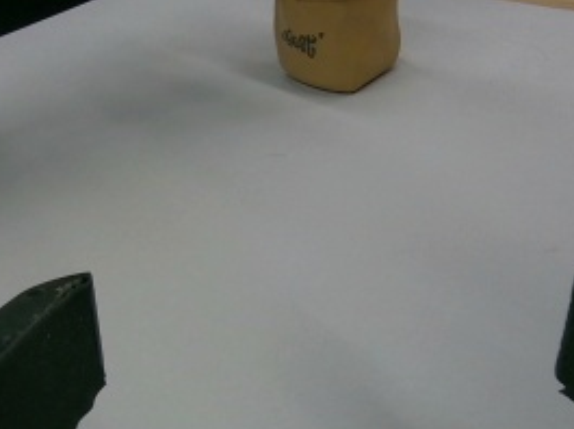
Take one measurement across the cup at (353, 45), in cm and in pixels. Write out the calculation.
Actual size ≈ 7.9 cm
Edge pixels: (278, 45), (399, 45)
Size in the image = 399 - 278 = 121 px
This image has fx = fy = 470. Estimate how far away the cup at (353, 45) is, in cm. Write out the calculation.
Depth = focal length * actual size / size in the image = 470 * 7.9 / 121 = 30.7 cm
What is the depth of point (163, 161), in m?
0.287
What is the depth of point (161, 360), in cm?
18.4
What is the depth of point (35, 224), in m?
0.263
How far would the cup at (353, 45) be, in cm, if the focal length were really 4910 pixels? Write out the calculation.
Depth = focal length * actual size / size in the image = 4910 * 7.9 / 121 = 320.6 cm
